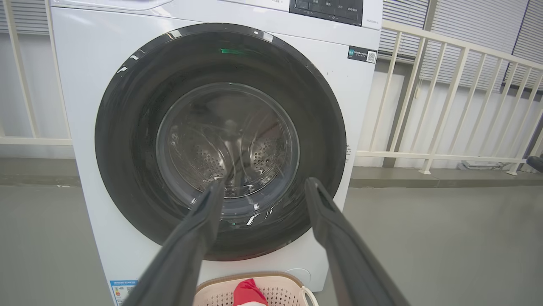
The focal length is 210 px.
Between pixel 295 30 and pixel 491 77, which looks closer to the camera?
pixel 295 30

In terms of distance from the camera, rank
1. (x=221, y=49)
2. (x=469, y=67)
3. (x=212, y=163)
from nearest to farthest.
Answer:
1. (x=221, y=49)
2. (x=212, y=163)
3. (x=469, y=67)

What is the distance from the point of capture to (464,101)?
4.861ft

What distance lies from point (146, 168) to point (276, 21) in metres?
0.385

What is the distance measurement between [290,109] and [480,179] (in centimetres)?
205.9

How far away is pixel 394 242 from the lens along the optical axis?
102.3 cm

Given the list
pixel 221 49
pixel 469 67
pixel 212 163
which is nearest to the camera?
pixel 221 49

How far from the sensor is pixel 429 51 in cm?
132.9

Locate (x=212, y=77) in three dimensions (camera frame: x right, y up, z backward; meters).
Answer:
(-0.113, 0.160, -0.381)

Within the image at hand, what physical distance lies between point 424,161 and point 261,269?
1641mm

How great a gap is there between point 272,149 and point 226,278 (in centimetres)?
35.9

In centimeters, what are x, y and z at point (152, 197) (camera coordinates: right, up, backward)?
(-25.5, -7.3, -42.8)

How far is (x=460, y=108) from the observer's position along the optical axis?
4.907 ft

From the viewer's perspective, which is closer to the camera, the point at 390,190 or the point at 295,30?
the point at 295,30

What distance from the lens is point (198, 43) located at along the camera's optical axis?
332mm

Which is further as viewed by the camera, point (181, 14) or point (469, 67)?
point (469, 67)

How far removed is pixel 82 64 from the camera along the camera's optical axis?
1.099 feet

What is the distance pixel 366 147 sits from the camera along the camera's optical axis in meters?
1.526

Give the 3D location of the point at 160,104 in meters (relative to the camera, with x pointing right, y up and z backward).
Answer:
(-0.216, 0.112, -0.391)

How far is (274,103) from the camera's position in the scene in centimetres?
42.8

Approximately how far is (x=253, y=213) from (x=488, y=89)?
6.652 ft

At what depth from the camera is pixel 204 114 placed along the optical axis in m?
0.431

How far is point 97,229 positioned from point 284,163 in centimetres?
44.7
